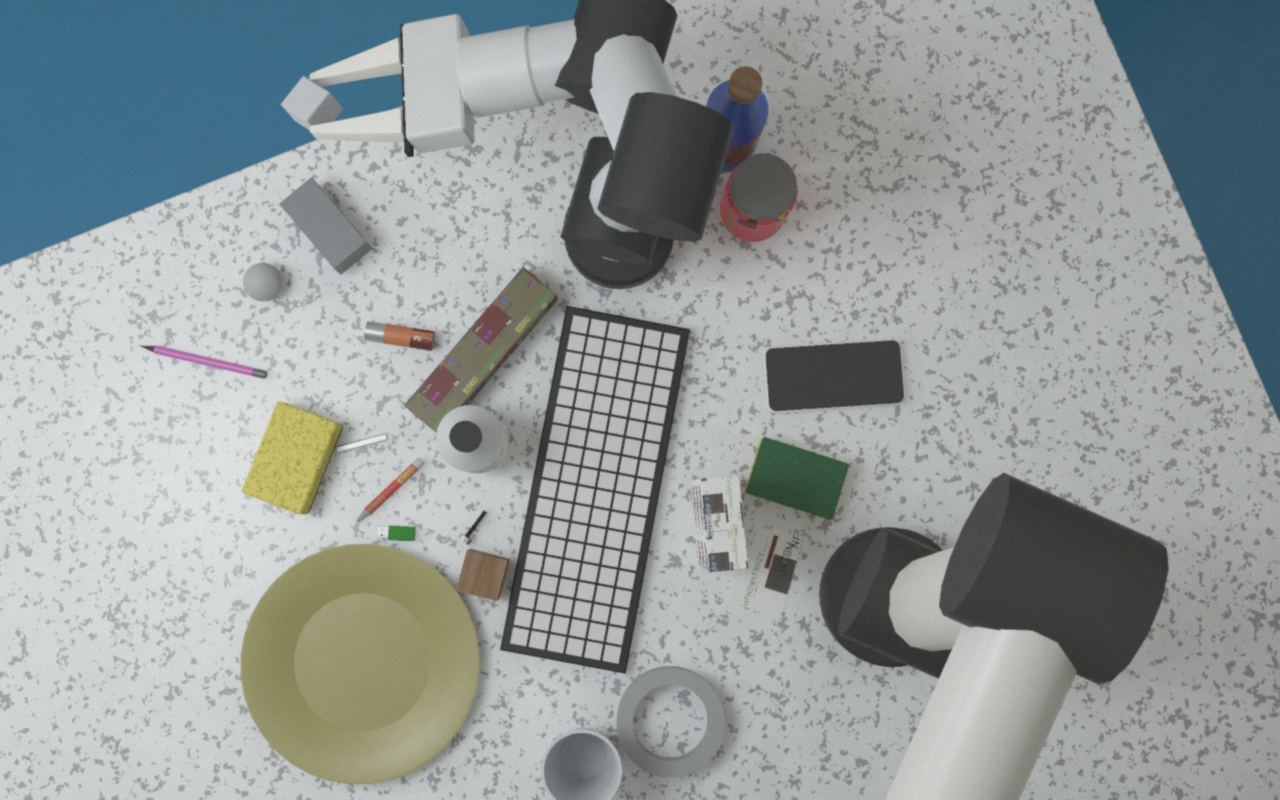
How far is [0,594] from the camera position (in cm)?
154.2

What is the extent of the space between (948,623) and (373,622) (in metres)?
0.63

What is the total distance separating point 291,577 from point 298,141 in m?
0.89

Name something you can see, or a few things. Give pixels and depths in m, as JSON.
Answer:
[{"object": "phone", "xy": [834, 376], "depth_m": 1.564}]

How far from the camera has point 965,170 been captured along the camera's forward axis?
5.215ft

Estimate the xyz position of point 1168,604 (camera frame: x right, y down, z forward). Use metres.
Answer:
(0.545, 0.211, 1.562)

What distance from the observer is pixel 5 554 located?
1544 mm

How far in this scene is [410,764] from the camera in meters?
1.52

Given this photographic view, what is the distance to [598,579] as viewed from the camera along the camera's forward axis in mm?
1540

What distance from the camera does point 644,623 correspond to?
1551mm

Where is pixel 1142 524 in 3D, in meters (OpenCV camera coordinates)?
(0.520, 0.129, 1.567)

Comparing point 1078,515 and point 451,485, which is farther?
point 451,485

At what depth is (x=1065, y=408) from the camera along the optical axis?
157.4cm

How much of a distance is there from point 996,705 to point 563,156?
800 millimetres

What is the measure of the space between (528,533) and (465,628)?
4.51 inches

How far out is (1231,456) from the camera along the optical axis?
1574 mm

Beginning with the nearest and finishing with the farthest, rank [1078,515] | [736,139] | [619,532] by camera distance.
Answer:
[1078,515]
[736,139]
[619,532]
